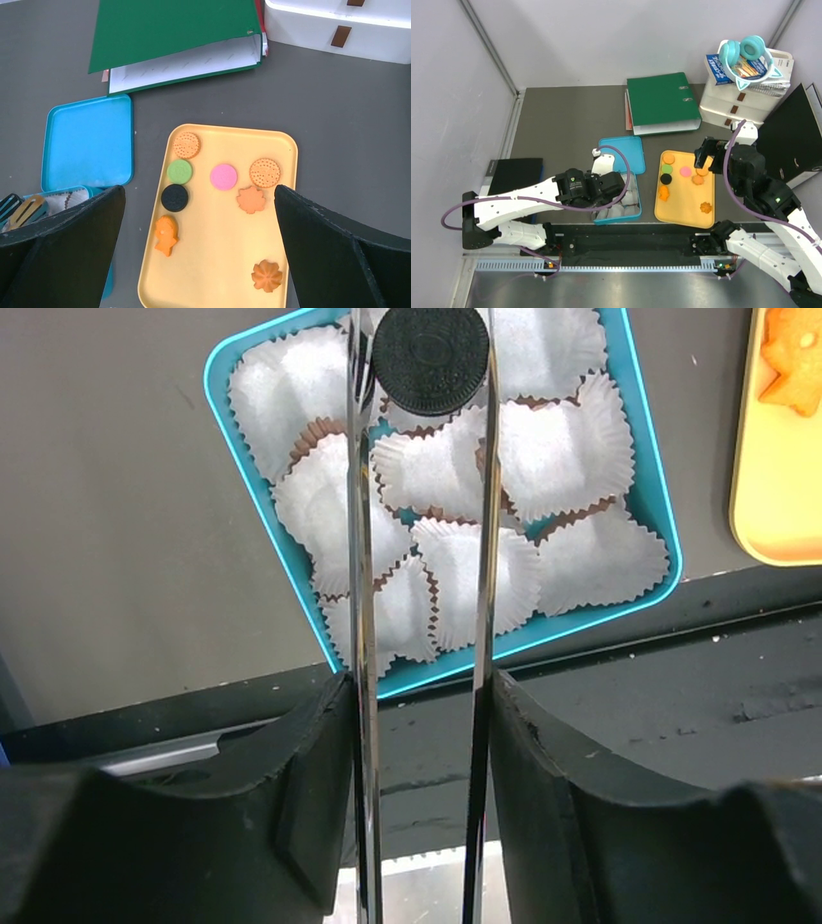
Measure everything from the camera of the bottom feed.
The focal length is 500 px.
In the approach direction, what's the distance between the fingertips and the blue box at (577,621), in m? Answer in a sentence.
Counting only the direction the gripper points, the blue box at (577,621) is ahead of the jaw tips by 0.088 metres.

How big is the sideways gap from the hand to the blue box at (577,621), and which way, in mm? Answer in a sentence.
The side offset from the fingertips to the blue box at (577,621) works out to 83 millimetres to the right.

